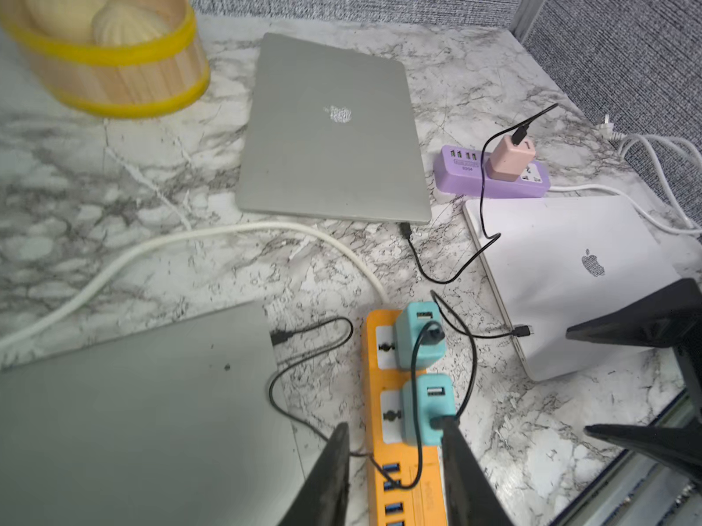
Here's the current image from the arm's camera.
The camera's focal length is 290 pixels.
Are my finger tips less than 7 cm off from the teal charger at (x=435, y=388)?
a. No
b. Yes
a
Where is the gray laptop at (x=332, y=156) left-right relative to the gripper fingers, and how far?
a. left: 7 cm
b. right: 7 cm
a
In the direction the gripper is pointing, how far off is the gray laptop at (x=332, y=156)?
a. 30 cm
b. 10 cm
c. 52 cm
d. 17 cm
a
Would the jaws have to travel up or down in the wrist-cam image to be aimed directly at the gray laptop at (x=332, y=156)?
a. up
b. down
a
